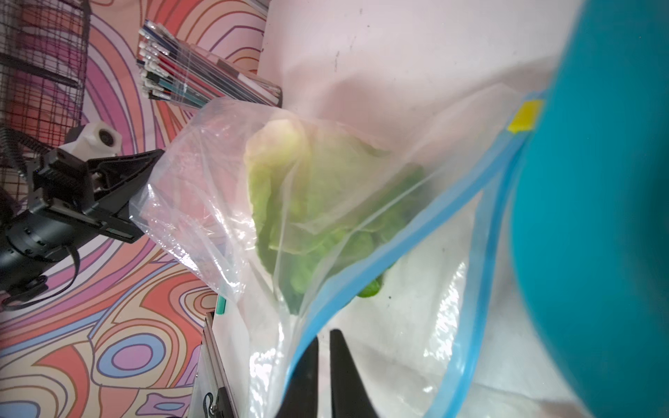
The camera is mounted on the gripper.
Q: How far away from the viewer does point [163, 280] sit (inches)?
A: 20.8 inches
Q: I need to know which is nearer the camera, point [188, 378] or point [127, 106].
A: point [127, 106]
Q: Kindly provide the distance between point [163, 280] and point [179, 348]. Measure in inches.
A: 6.9 inches
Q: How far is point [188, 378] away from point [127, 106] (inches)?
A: 23.8 inches
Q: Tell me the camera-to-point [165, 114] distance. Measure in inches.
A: 19.0 inches
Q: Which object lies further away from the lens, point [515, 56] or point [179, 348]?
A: point [179, 348]
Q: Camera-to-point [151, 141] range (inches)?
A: 18.8 inches
